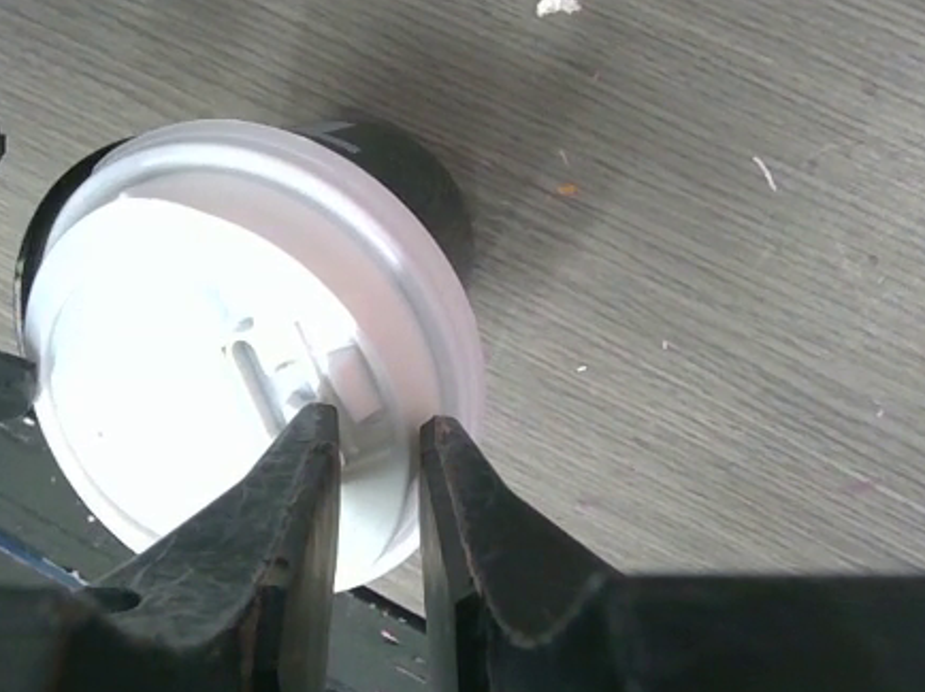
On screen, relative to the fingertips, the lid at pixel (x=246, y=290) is higher.
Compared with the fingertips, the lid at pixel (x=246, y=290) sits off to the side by 2.1 cm to the left.
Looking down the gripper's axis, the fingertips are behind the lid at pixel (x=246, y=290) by 1.6 cm.
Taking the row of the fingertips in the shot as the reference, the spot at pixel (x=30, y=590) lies below it.
